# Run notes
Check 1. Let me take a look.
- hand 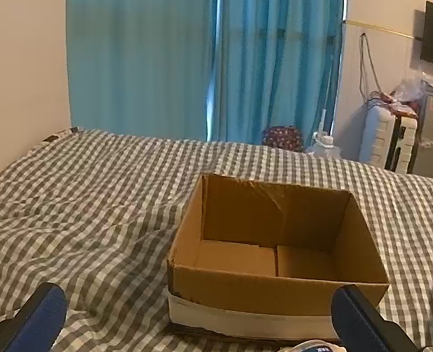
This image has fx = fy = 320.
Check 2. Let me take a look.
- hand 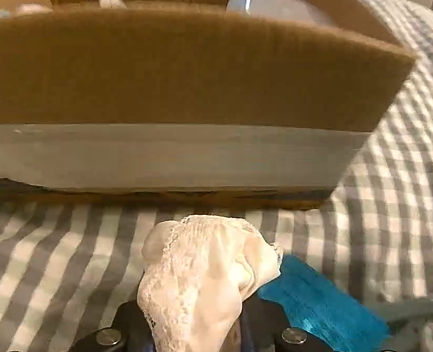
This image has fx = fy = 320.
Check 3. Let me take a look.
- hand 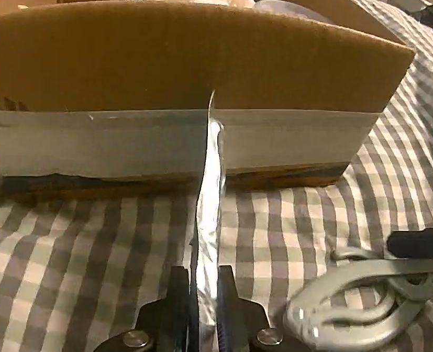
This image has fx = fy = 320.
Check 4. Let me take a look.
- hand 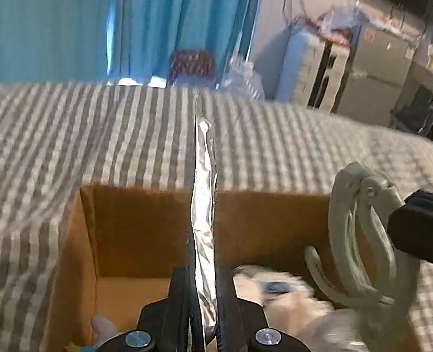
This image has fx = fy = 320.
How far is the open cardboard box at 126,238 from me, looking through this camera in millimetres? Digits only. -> 226
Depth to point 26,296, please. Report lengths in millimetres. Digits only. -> 204
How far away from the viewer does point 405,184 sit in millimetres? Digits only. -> 415
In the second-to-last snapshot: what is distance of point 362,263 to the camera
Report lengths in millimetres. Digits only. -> 158
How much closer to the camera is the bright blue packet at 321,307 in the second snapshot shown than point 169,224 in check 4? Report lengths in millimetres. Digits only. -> 100
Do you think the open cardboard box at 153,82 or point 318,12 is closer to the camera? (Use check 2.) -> open cardboard box at 153,82
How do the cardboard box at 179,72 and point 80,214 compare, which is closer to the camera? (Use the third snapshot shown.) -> cardboard box at 179,72
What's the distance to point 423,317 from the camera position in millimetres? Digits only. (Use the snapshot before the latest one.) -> 141
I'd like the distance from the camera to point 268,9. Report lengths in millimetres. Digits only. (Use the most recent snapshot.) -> 1800
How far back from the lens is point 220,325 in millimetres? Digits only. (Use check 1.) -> 292
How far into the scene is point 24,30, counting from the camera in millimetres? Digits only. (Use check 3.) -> 88
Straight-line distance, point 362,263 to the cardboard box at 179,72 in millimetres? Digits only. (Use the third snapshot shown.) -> 133
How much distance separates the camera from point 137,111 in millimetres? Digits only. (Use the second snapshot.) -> 110
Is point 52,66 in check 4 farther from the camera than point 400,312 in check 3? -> yep
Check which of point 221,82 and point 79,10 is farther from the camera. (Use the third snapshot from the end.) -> point 221,82
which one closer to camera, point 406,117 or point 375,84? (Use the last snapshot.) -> point 406,117
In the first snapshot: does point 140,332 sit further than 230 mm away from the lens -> yep
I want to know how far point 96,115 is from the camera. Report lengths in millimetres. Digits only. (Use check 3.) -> 120
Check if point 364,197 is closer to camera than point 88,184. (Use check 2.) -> nope
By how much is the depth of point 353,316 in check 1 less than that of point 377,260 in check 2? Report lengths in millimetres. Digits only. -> 72
